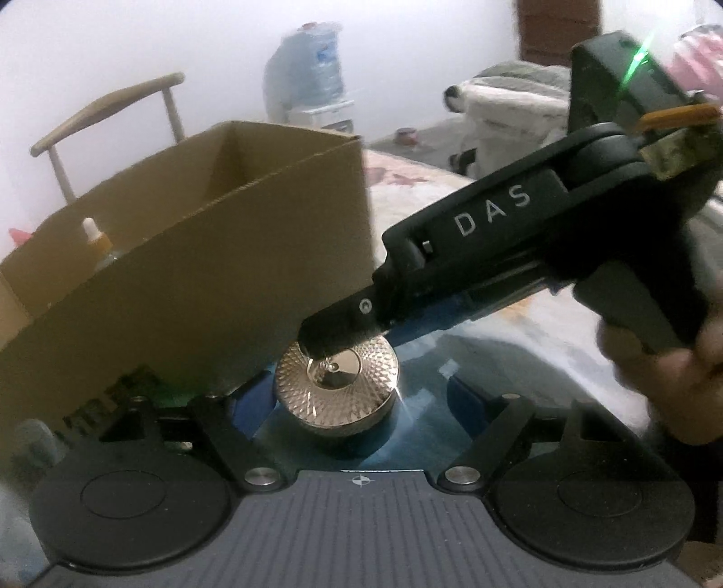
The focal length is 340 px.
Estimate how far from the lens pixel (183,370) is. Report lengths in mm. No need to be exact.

174 mm.

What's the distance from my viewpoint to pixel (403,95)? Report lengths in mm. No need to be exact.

1823 mm.

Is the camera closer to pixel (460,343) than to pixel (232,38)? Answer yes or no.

Yes.

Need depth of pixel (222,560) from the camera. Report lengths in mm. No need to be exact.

38 mm.

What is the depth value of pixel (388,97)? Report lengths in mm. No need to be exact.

1772 mm.

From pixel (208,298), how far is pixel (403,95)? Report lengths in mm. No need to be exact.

2118 mm.

